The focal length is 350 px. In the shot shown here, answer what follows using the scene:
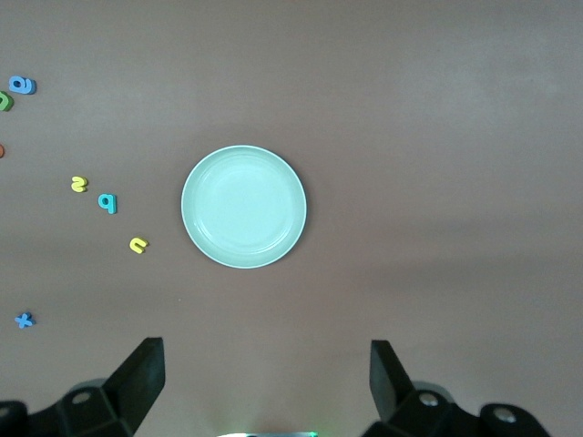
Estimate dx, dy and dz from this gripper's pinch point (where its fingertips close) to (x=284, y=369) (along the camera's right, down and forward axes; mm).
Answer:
(-6, 215, 482)

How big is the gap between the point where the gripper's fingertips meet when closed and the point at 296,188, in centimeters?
41.2

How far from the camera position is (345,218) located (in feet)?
1.93

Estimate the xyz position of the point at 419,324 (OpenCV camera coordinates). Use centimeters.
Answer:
(22.4, 18.7, 62.7)

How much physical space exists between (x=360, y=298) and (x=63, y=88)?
0.59 meters

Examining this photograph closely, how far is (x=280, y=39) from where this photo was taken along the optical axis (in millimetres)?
530

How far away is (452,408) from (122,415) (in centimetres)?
10.4

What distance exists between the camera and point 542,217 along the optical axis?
0.59 meters

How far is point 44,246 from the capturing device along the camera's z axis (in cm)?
59.8

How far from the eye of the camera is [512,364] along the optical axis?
64.4cm

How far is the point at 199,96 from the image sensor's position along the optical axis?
547mm

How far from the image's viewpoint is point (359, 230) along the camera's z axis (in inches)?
23.28

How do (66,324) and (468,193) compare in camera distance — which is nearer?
(468,193)

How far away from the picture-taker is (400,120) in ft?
1.82

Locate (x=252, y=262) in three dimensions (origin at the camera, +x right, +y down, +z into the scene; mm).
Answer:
(-68, 71, 587)

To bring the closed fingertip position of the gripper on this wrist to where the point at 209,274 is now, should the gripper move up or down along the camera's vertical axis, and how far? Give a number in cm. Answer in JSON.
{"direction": "down", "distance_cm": 3.4}

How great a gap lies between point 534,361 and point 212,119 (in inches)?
28.10

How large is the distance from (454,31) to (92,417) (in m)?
0.62

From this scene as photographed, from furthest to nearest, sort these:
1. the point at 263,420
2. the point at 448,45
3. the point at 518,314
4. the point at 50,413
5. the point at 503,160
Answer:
the point at 263,420
the point at 518,314
the point at 503,160
the point at 448,45
the point at 50,413

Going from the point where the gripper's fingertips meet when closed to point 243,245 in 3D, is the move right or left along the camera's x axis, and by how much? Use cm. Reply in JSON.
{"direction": "left", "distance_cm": 7.3}

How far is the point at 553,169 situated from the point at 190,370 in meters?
0.72

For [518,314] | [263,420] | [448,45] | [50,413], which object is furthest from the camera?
[263,420]

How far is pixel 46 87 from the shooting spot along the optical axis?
1.785 ft

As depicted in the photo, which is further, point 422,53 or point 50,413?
point 422,53

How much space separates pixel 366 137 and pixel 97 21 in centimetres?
44.4

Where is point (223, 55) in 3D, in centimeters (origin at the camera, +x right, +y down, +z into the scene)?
(-10.7, -25.1, 53.4)

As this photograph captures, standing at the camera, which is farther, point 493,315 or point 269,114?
point 493,315
